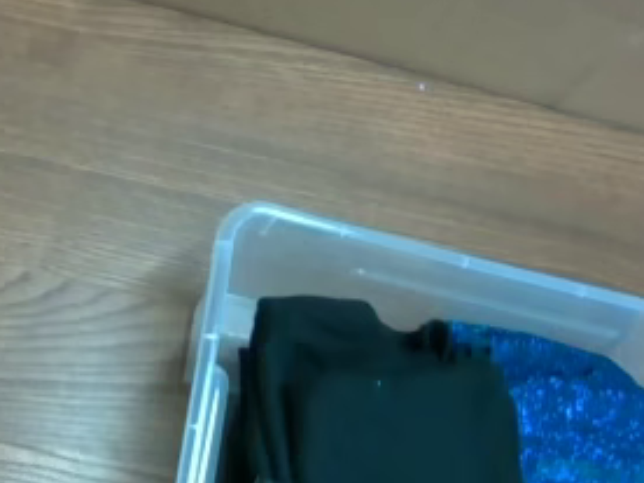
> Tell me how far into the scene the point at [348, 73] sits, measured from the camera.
684 mm
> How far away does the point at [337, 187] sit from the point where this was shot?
639 mm
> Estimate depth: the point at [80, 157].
565 mm
